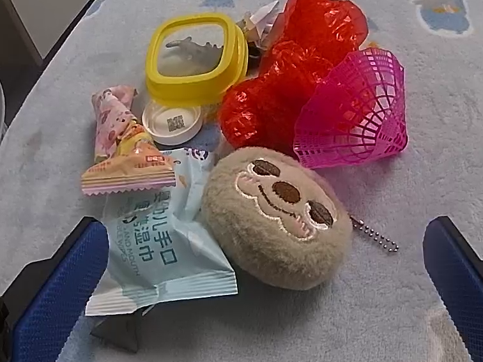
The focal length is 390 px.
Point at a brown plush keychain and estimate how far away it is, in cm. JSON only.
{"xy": [276, 218], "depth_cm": 16.1}
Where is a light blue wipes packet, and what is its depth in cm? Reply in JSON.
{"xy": [162, 255], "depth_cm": 15.9}
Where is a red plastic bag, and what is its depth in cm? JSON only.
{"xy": [319, 30], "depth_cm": 21.9}
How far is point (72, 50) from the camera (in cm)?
32.2
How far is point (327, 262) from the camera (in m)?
0.157
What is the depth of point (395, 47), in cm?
29.3
